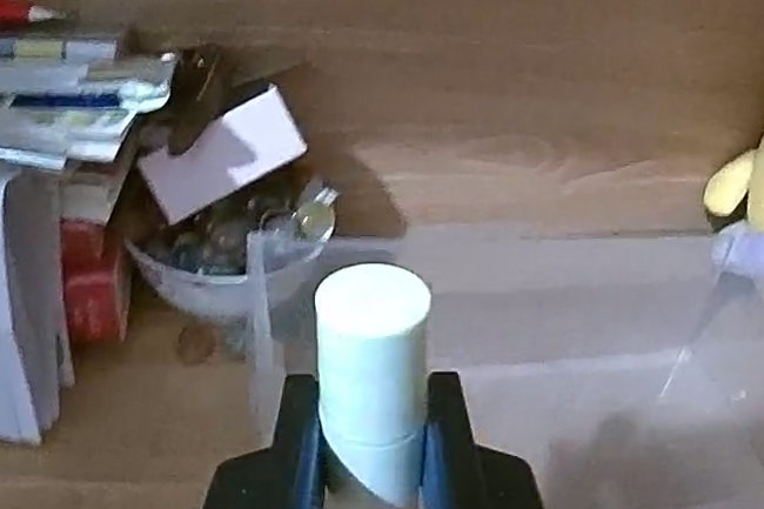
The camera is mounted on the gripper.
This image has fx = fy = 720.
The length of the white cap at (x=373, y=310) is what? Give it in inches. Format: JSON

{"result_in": 1.0}

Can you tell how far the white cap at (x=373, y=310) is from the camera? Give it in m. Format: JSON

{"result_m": 0.097}

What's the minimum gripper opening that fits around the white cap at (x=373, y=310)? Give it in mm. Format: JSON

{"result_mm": 15}

